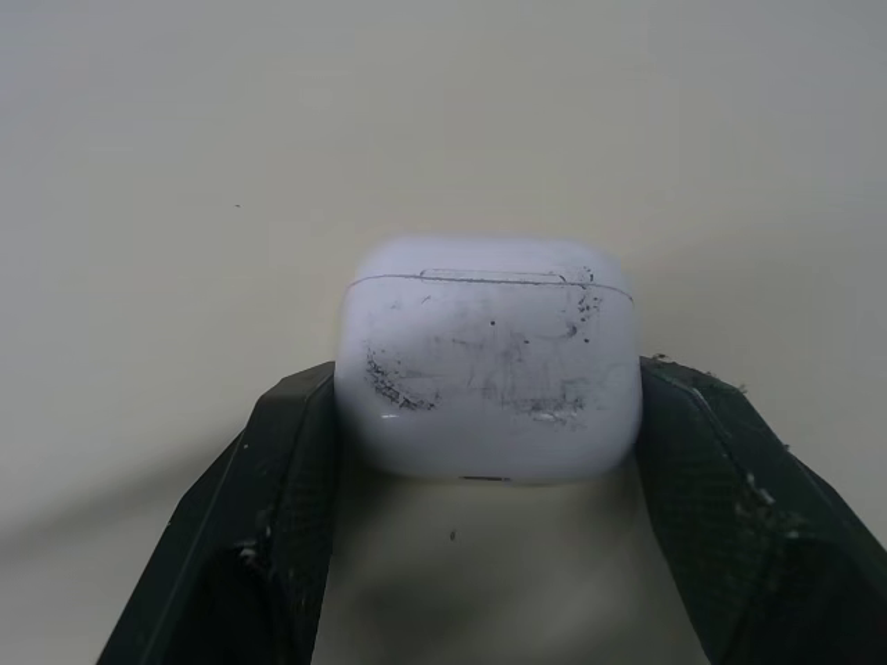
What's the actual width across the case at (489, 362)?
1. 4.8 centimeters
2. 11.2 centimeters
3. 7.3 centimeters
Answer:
1.
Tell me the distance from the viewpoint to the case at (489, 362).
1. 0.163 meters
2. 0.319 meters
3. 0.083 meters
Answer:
3.
